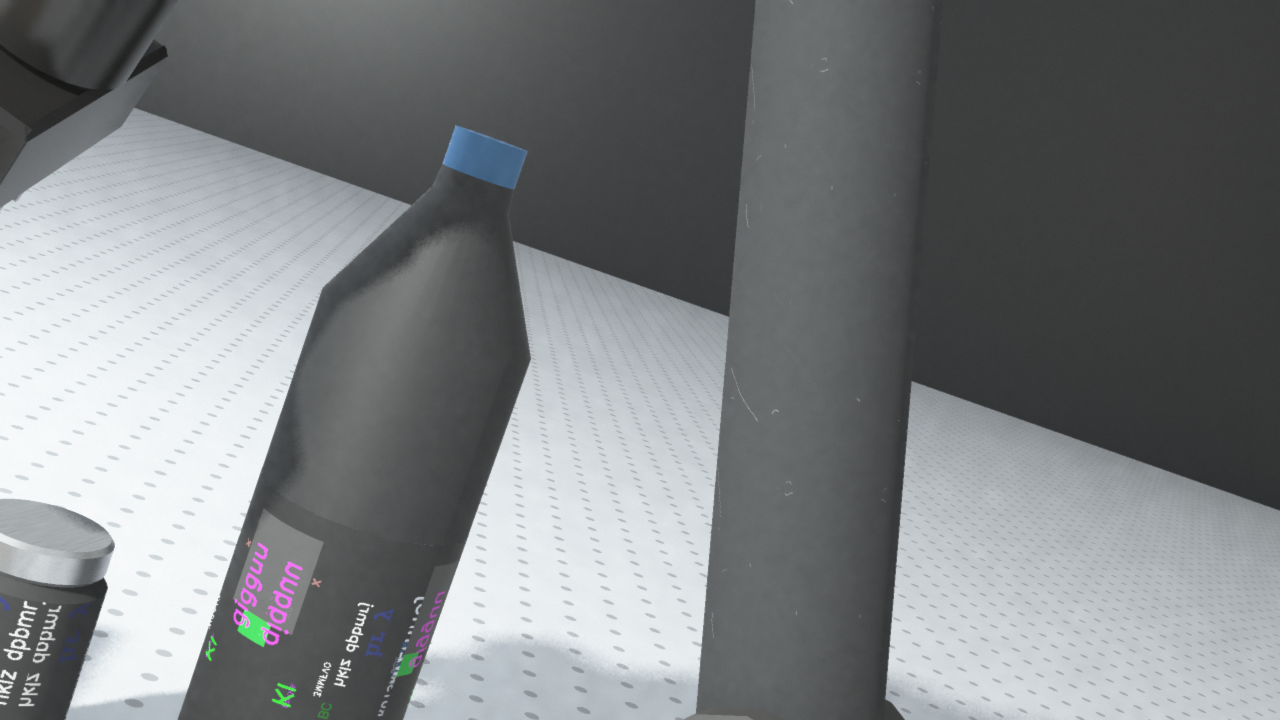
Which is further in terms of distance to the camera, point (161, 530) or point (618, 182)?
point (618, 182)

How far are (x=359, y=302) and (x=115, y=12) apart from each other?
0.15 meters

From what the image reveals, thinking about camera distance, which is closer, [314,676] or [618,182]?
[314,676]

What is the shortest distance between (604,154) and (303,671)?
3.42 meters

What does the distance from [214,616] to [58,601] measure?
60 mm

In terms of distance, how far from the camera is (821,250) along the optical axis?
356 millimetres

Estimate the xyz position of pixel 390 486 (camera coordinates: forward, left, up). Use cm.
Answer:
(59.2, 9.5, -4.8)

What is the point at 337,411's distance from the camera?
591 mm

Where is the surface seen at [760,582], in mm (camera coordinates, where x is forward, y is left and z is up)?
(358, -28, -51)

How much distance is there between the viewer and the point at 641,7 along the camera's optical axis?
391.0 cm

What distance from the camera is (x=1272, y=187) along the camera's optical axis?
4138mm

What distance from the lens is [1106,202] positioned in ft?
13.46

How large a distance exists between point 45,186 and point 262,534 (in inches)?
67.61

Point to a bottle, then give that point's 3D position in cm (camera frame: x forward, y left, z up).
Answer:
(376, 462), at (59.0, 10.0, -3.9)

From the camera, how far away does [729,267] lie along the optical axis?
13.255 feet

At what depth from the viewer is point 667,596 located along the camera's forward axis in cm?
125.0

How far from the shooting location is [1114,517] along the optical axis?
281.0cm

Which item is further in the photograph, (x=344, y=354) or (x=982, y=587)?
(x=982, y=587)
